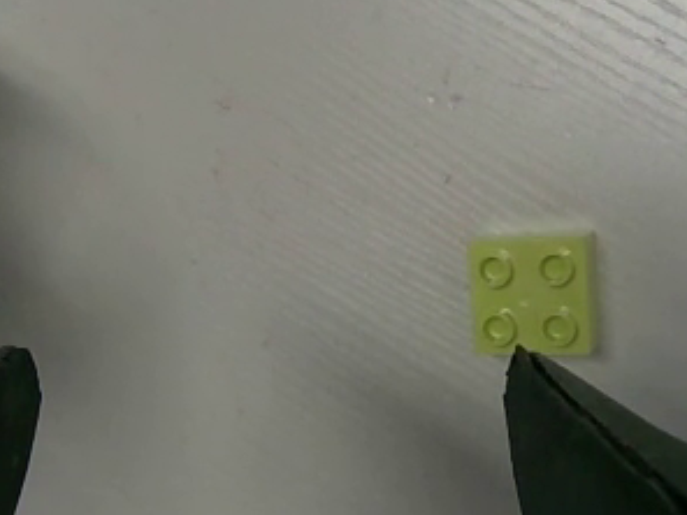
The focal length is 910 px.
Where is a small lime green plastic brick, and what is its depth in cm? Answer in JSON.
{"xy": [532, 279], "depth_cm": 24.2}
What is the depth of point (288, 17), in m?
0.281
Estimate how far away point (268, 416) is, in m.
0.301
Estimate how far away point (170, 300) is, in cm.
31.1
